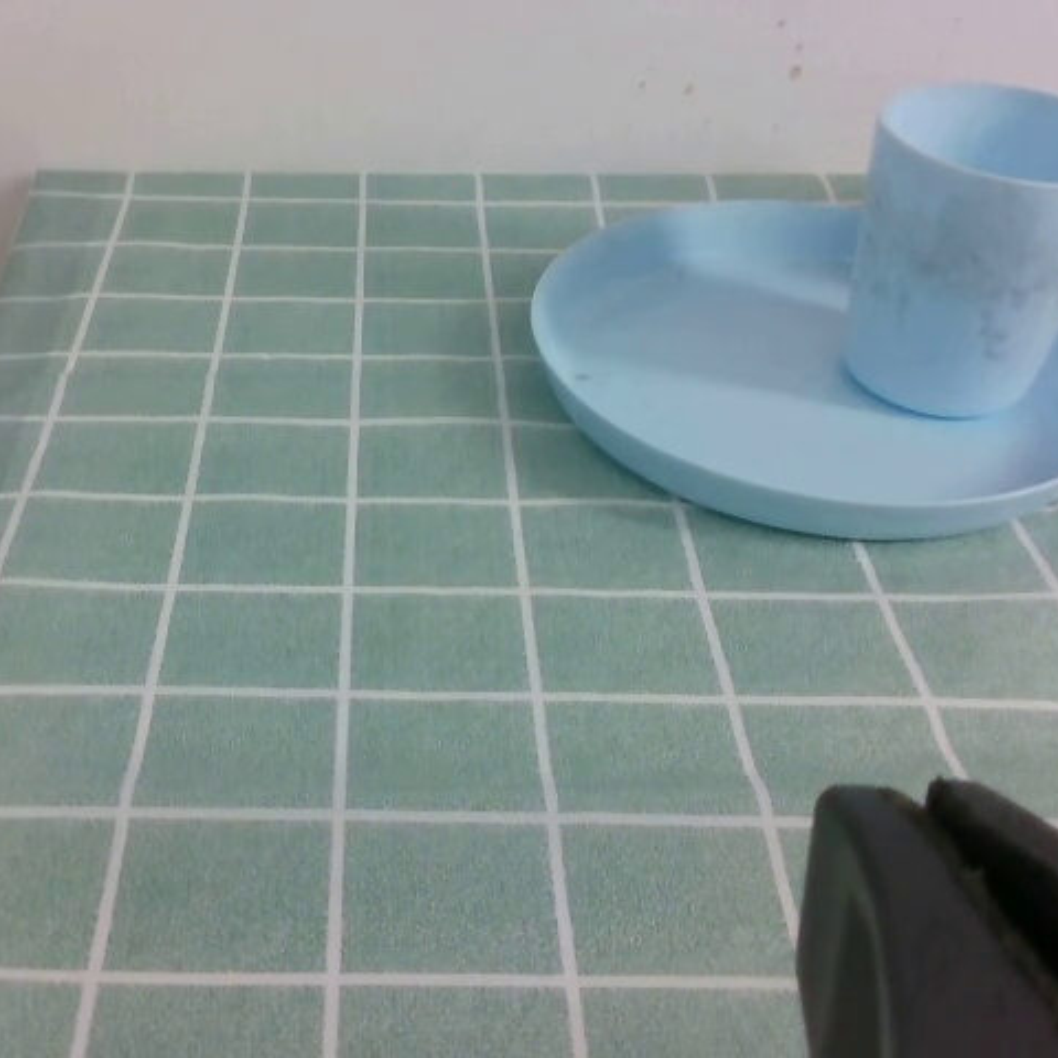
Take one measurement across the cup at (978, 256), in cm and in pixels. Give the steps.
Real size: about 10.4 cm
Opposite edges: (951, 415), (1007, 87)
Size in pixels = sqrt((1007 - 951)^2 + (415 - 87)^2) = 333 px
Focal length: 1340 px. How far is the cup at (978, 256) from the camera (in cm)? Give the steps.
Distance from the camera = focal length * real size / size in pixels = 1340 * 10.4 / 333 = 41.8 cm
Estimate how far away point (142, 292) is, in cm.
49.9
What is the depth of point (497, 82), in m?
0.569
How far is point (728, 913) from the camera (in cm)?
28.3
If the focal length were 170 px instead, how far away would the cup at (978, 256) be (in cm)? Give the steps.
Distance from the camera = focal length * real size / size in pixels = 170 * 10.4 / 333 = 5.3 cm
